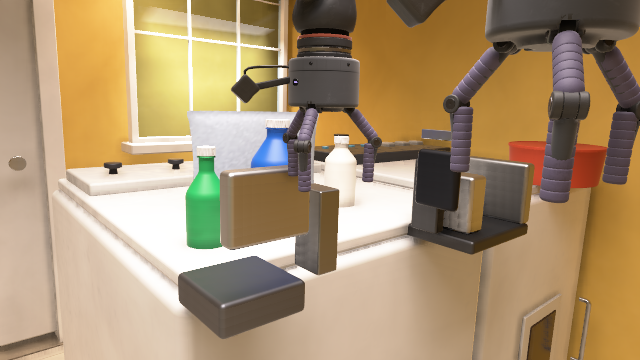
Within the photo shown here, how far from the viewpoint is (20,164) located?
204.9 centimetres

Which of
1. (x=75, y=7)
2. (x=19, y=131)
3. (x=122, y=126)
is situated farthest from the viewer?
(x=122, y=126)

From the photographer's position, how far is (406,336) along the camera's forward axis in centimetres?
105.8

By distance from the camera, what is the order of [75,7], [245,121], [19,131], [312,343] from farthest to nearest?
[75,7], [19,131], [245,121], [312,343]

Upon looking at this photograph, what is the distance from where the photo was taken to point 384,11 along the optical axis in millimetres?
2508

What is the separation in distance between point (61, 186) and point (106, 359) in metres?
0.616

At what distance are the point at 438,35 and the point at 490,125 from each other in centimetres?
55.9

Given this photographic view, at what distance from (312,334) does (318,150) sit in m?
1.154

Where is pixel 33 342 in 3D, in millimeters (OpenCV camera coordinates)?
(-1587, 900, 2393)

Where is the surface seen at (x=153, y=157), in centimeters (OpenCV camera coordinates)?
(-107.3, -14.5, 278.3)

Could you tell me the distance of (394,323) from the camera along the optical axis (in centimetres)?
101.6

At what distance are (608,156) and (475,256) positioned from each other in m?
0.993

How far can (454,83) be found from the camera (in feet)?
7.244

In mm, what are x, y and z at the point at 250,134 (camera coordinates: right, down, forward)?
(-175, -115, 1090)

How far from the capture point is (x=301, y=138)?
0.454 meters

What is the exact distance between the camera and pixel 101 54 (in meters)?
2.497

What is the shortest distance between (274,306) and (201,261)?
0.196 metres

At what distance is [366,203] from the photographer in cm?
120.3

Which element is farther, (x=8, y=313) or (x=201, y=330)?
(x=8, y=313)

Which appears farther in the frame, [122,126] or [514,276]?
[122,126]

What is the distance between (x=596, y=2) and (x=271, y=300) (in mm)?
498

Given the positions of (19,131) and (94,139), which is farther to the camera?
(94,139)

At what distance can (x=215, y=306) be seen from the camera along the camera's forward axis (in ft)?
1.822
